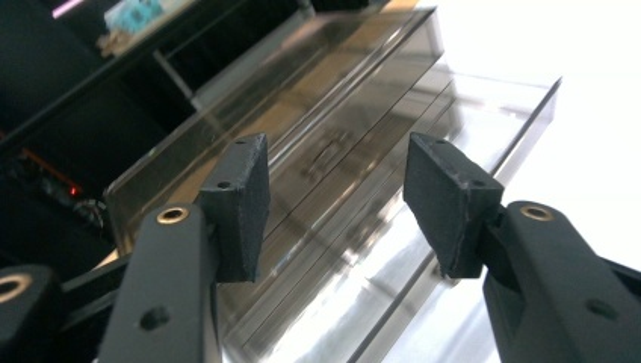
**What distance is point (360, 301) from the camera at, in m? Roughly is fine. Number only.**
0.21

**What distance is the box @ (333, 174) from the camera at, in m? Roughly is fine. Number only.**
0.20

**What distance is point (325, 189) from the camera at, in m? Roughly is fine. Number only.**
0.20

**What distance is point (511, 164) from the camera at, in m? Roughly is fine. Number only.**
0.23

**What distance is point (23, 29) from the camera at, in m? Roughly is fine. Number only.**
1.12

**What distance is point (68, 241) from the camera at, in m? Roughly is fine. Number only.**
1.14

